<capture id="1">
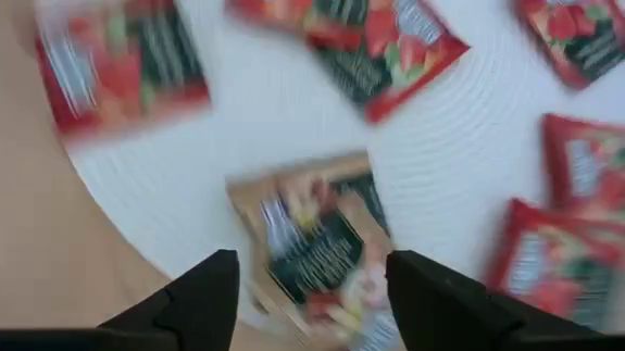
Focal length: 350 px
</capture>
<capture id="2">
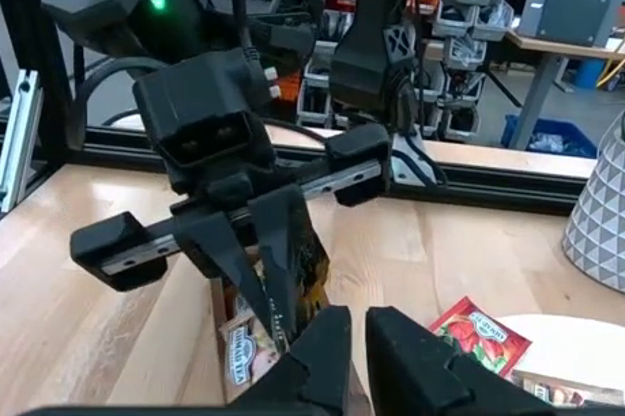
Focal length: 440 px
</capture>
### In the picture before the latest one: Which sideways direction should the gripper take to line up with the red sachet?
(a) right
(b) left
a

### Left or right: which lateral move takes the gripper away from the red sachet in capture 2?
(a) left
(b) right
a

